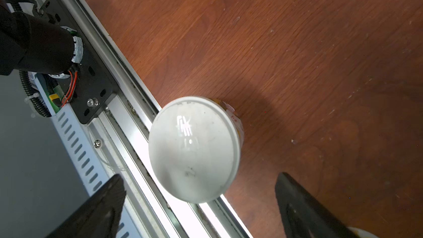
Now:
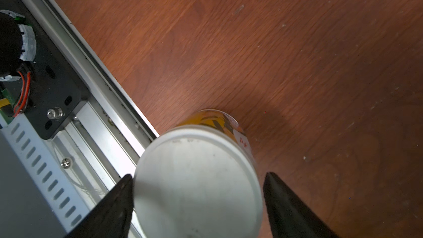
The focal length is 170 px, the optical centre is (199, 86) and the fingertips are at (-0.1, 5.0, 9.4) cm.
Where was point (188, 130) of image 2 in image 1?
[188, 97]
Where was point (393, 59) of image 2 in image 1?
[365, 55]
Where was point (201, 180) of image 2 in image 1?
[195, 130]
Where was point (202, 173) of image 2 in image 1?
[196, 125]
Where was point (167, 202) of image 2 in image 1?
[172, 147]
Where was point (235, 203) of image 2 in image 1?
[218, 147]
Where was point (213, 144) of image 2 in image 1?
[204, 105]
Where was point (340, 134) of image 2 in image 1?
[323, 119]
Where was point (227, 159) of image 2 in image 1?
[214, 115]
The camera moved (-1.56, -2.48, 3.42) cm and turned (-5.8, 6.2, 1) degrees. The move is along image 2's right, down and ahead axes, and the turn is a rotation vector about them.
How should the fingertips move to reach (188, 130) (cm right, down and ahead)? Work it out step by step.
Match in image 1: (188, 97)
Lens distortion: small
Corrected for the turn = (188, 97) rotated by (5.8, -6.2, -1) degrees = (169, 80)
Shift in y = 80 - 130 = -50 px
Pixels from centre = 80 - 86 = -6 px
Depth = (focal length * move down - pixels from centre * move ahead) / shift = (170 * (-2.48) - (-6) * 3.42) / (-50) = (-421.6 - (-20.52)) / (-50) = -401.08 / (-50) = 8.0 cm
Right of the camera = (x - centre x) * depth / focal length = (188 - 199) * 8.0 / 170 = -0.5 cm
Down from the camera = (y - centre y) * depth / focal length = (130 - 86) * 8.0 / 170 = 2.1 cm
Offset = (right, down, depth) - fingertips = (-0.5, 2.1, 8.0) - (-0.1, 5.0, 9.4) = (-0.4, -2.9, -1.4) cm
Between the fingers? no
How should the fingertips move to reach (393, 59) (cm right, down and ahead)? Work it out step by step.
Match in image 1: (365, 55)
Lens distortion: small
Corrected for the turn = (365, 55) rotated by (5.8, -6.2, -1) degrees = (335, 38)
Shift in x = 335 - 393 = -58 px
Pixels from centre = 335 - 199 = 136 px
Depth = (focal length * move right - pixels from centre * move ahead) / shift = (170 * (-1.56) - 136 * 3.42) / (-58) = (-265.2 - 465.12) / (-58) = -730.32 / (-58) = 12.6 cm
Right of the camera = (x - centre x) * depth / focal length = (393 - 199) * 12.6 / 170 = 14.4 cm
Down from the camera = (y - centre y) * depth / focal length = (59 - 86) * 12.6 / 170 = -2.0 cm
Offset = (right, down, depth) - fingertips = (14.4, -2.0, 12.6) - (-0.1, 5.0, 9.4) = (14.5, -7.0, 3.2) cm
Between the fingers? no
